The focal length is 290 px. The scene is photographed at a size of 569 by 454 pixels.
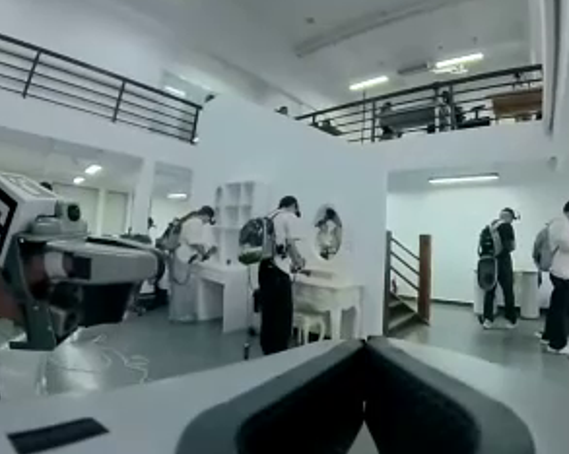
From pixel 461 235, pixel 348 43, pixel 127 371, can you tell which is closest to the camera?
pixel 127 371

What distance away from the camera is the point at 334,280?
9.882ft

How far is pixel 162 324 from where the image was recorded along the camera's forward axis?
3.707 m

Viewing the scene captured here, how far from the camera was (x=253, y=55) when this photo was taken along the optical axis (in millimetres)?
6356

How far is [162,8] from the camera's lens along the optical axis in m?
5.121

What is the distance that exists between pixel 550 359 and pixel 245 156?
4.555 m

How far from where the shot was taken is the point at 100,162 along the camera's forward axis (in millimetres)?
5406

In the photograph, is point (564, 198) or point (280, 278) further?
point (564, 198)

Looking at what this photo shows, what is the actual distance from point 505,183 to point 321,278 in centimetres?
363.6

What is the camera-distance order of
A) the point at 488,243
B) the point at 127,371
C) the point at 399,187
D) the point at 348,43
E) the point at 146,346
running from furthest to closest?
the point at 348,43 > the point at 399,187 > the point at 488,243 > the point at 146,346 > the point at 127,371

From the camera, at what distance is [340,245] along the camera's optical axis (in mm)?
3082

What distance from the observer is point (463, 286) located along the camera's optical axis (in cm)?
447.8

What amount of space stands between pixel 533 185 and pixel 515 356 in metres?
3.015

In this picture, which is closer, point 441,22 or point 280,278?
point 280,278

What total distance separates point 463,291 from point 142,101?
6750mm

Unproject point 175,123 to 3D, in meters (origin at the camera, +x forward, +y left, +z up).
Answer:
(5.635, 2.182, 1.961)

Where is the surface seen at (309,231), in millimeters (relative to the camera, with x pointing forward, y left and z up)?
(3380, -282, -58)

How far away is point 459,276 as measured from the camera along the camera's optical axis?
14.895ft

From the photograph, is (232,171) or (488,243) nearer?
(488,243)

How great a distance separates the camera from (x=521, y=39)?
4.523m

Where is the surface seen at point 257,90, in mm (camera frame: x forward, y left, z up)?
(6950, 781, 3332)

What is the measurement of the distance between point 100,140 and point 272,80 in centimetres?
405.0

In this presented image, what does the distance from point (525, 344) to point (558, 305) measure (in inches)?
24.01
